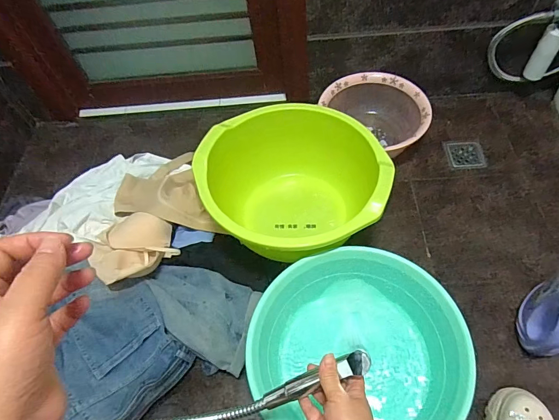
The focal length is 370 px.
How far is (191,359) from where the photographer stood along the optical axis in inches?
28.68

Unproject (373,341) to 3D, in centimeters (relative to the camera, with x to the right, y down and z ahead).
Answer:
(19.8, 27.5, 74.3)

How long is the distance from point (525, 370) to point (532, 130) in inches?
28.00

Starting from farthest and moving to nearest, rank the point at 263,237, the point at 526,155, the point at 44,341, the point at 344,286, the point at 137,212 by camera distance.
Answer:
1. the point at 526,155
2. the point at 137,212
3. the point at 344,286
4. the point at 263,237
5. the point at 44,341

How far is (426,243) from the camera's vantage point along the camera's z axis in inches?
34.16

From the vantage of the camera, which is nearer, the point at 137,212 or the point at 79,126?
the point at 137,212

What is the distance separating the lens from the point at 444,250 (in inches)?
33.78

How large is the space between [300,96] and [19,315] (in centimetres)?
101.3

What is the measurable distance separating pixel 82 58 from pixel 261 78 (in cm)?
52.0

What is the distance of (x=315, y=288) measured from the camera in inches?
30.77

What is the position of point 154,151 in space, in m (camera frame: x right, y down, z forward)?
(-0.369, -0.171, 1.117)

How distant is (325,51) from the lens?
1014 mm

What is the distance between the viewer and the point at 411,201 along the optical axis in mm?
933

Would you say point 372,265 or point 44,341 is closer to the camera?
point 44,341

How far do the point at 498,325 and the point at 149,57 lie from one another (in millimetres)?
1239

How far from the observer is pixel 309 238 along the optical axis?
72.1 centimetres

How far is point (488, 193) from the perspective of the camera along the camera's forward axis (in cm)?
92.8

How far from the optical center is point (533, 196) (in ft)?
2.99

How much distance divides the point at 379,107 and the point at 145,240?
28.95 inches

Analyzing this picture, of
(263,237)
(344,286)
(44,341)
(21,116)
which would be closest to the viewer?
(44,341)

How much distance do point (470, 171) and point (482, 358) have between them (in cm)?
49.9

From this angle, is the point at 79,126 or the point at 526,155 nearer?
the point at 526,155

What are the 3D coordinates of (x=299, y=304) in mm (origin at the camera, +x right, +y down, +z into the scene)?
(44, 202, 772)
